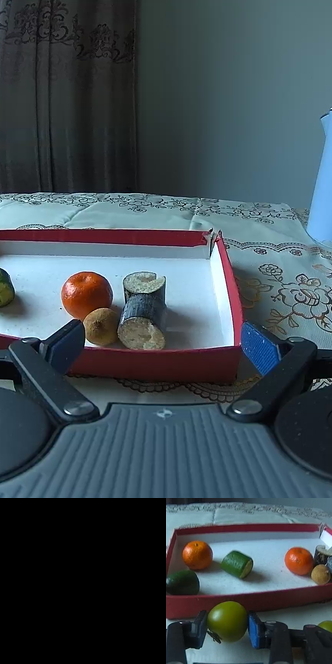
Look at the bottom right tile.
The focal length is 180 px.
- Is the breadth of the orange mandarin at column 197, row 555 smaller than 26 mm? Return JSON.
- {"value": false}
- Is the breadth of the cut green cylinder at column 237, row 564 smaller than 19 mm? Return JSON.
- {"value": false}
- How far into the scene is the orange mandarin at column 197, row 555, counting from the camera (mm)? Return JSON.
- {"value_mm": 244}
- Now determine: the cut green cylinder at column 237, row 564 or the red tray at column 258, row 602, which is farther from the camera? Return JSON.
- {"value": "cut green cylinder"}
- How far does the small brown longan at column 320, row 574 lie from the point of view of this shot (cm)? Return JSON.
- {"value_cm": 23}
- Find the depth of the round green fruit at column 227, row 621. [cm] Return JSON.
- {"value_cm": 12}
